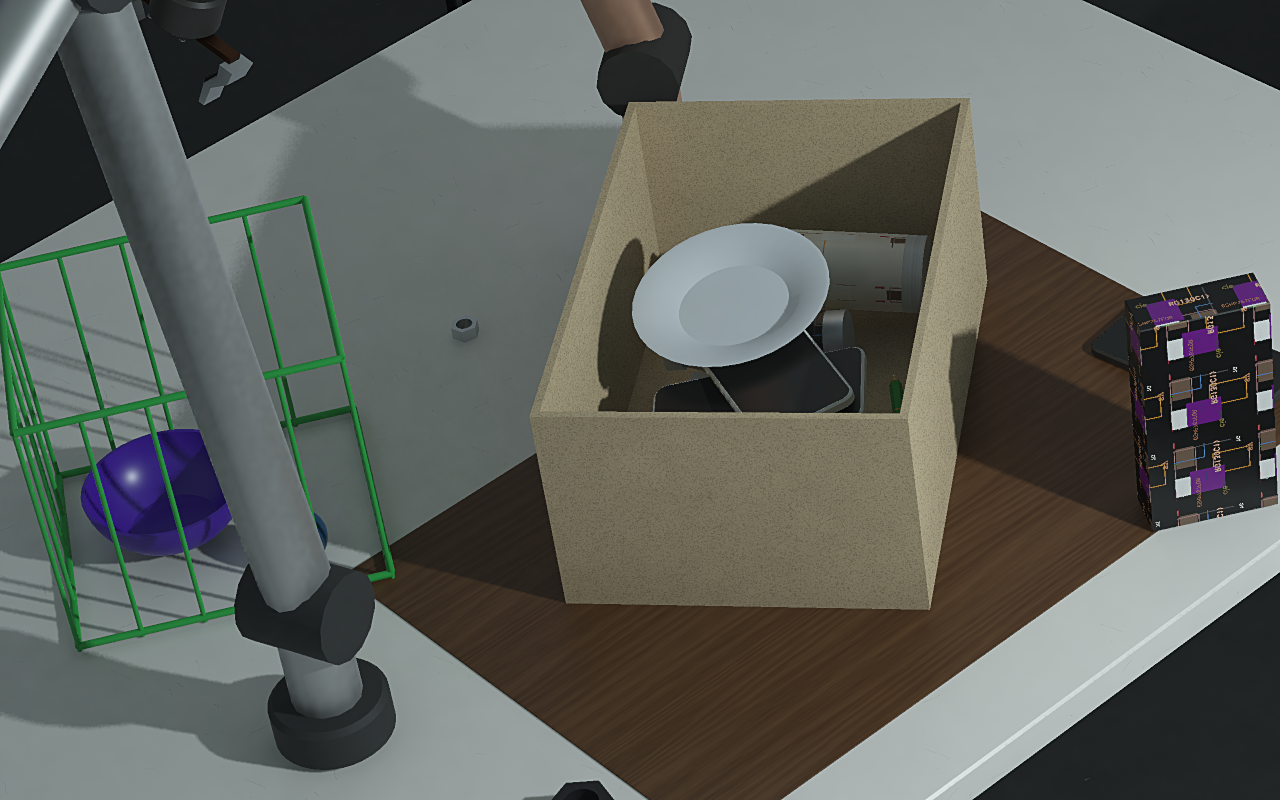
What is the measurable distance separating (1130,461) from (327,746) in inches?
24.27

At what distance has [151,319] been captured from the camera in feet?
9.778

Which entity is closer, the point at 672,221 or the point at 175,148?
the point at 175,148

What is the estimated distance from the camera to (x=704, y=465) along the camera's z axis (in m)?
2.533

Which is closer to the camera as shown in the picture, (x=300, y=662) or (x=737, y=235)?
(x=300, y=662)

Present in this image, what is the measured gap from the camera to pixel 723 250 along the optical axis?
272.0 cm

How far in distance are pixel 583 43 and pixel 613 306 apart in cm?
52.6

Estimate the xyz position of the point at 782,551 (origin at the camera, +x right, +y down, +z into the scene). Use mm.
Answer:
(98, 105, 2570)

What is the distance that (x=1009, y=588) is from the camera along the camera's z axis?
8.483 ft

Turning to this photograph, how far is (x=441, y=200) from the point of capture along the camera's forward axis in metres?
3.057

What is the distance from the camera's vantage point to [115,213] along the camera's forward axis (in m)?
3.107

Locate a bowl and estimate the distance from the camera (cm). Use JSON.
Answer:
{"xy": [148, 496], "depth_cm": 278.4}

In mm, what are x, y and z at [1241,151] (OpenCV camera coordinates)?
(479, -198, 2959)

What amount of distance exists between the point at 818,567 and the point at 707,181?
0.402 m

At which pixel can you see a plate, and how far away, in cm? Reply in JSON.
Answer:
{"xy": [730, 295], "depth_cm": 269.4}

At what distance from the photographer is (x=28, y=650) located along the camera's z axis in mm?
2678

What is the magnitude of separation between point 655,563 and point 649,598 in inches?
1.34

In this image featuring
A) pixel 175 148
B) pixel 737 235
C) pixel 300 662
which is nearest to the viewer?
pixel 175 148

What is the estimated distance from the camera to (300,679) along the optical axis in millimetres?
2506
